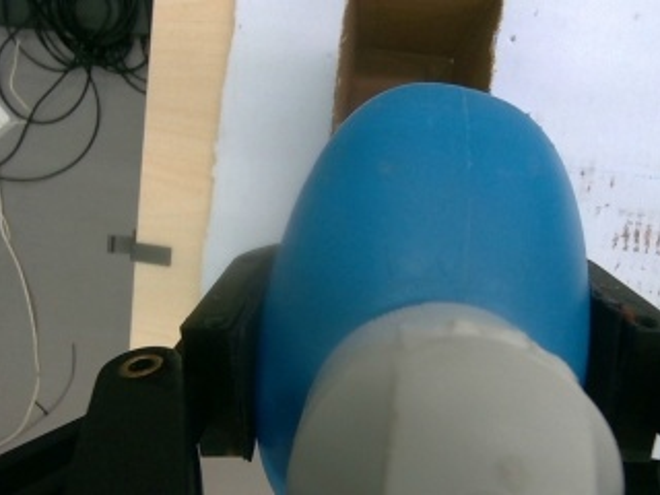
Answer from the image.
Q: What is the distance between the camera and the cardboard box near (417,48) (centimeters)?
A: 42.0 cm.
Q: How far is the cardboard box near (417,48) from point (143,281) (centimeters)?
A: 38.4 cm.
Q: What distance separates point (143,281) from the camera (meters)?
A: 0.519 m.
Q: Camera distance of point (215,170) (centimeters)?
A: 48.4 cm.
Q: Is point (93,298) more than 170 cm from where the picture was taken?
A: No.
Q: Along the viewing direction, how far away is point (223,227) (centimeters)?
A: 49.1 cm.
